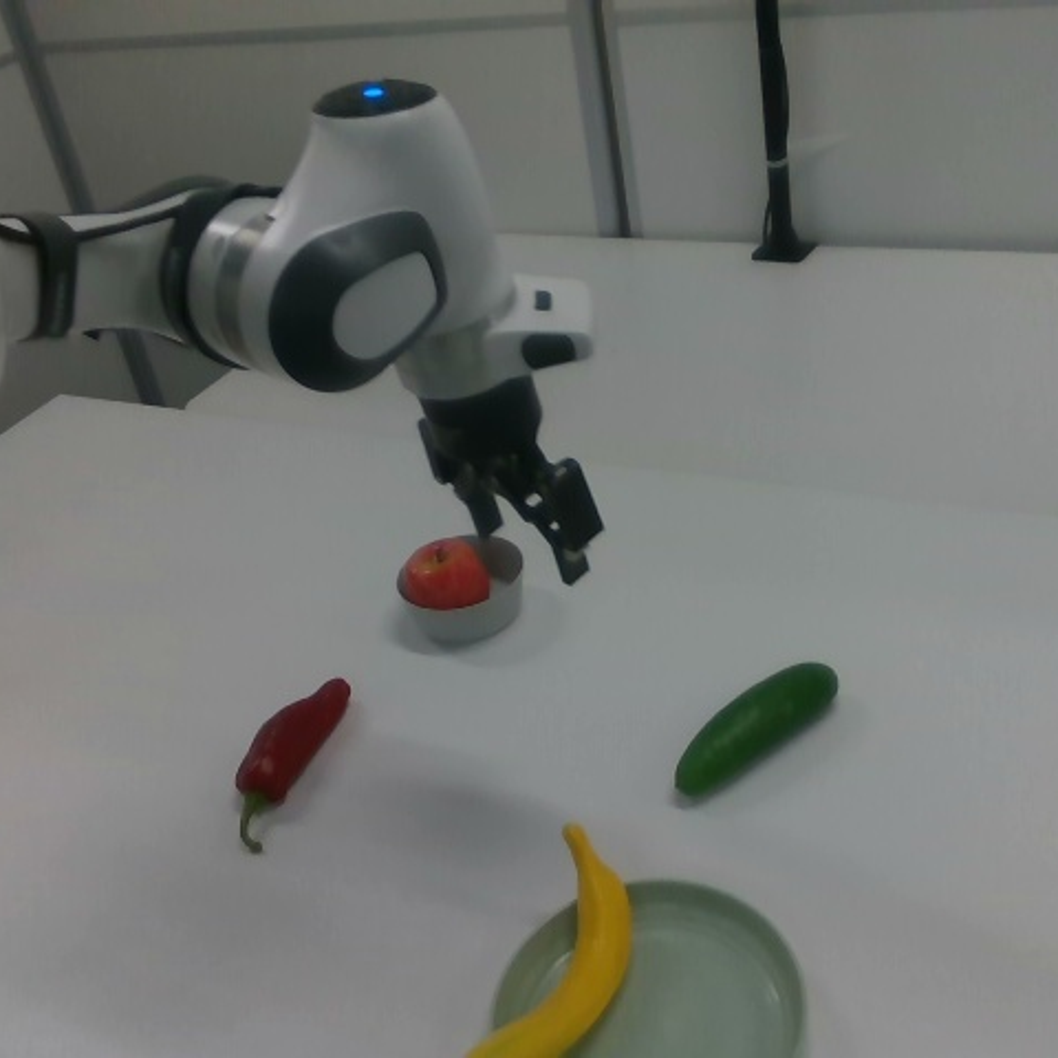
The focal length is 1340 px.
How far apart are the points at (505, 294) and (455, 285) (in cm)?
4.0
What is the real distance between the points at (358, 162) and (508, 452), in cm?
21.8
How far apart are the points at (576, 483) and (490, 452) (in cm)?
5.8
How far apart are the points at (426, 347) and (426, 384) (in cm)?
2.9
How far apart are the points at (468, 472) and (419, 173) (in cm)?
23.6
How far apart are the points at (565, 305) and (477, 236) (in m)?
0.076
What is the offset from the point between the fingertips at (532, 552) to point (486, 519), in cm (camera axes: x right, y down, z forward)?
-3.4, -2.4, 1.8
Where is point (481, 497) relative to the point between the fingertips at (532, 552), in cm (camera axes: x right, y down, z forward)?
-3.7, -3.9, 0.7
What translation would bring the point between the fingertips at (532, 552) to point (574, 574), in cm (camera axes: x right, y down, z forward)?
3.1, 1.4, -4.5
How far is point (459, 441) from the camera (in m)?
0.846
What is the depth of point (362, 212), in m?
0.707
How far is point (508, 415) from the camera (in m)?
0.839
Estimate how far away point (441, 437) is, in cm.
85.2
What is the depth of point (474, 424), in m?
0.834
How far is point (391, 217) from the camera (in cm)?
71.5
